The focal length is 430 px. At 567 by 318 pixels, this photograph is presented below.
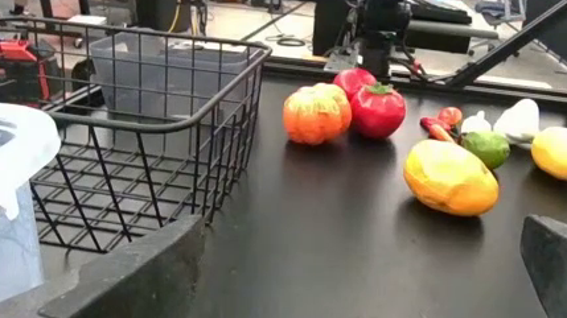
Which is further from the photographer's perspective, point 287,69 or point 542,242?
point 287,69

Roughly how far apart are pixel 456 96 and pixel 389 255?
1.478ft

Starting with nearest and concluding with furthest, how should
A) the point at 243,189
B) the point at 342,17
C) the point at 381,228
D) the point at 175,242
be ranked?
1. the point at 175,242
2. the point at 381,228
3. the point at 243,189
4. the point at 342,17

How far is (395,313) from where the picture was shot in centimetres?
28.2

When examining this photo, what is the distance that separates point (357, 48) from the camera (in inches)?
27.82

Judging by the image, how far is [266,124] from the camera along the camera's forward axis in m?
0.555

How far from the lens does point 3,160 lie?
0.500ft

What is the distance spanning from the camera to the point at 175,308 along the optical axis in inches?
3.63

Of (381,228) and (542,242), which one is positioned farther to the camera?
(381,228)

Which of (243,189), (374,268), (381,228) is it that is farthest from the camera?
(243,189)

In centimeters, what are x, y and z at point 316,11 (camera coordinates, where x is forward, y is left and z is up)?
(107.9, -8.5, 37.5)

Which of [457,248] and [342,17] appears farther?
[342,17]

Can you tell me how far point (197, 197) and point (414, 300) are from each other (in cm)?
21.2

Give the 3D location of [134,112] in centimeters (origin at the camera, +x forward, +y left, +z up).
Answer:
(57.1, 19.0, 6.0)

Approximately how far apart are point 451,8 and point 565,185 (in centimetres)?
68.9

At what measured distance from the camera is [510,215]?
0.384 m

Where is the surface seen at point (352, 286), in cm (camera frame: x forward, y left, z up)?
(30.4, -5.0, -9.2)

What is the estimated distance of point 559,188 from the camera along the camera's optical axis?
0.431 meters

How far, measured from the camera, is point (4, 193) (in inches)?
5.77

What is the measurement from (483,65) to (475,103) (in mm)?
77

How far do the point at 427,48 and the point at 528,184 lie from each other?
64.3cm

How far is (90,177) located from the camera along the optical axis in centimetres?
43.1

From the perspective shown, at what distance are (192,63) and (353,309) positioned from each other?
0.355 meters
